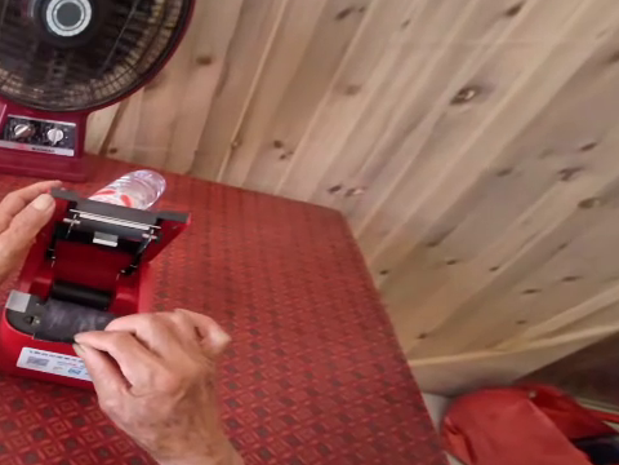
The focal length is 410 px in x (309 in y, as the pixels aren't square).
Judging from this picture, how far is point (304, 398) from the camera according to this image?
0.47 metres

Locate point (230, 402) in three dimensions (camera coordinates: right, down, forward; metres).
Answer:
(-0.049, 0.207, 0.411)

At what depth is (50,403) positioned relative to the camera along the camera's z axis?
291mm

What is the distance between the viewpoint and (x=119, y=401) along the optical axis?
22.9 centimetres

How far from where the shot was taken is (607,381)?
2.41 meters

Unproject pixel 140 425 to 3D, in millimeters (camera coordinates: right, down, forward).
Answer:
(-75, 146, 225)

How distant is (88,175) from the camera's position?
0.65m

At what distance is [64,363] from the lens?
0.28 metres

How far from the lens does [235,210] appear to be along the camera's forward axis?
29.80 inches

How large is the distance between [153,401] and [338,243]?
60.2 centimetres

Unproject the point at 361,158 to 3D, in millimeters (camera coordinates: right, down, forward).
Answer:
(83, -185, 1059)

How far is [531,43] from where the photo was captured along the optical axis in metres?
1.02

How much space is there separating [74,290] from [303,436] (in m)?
0.28

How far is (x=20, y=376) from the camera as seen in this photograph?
293mm

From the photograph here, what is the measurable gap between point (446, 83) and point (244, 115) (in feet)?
1.00
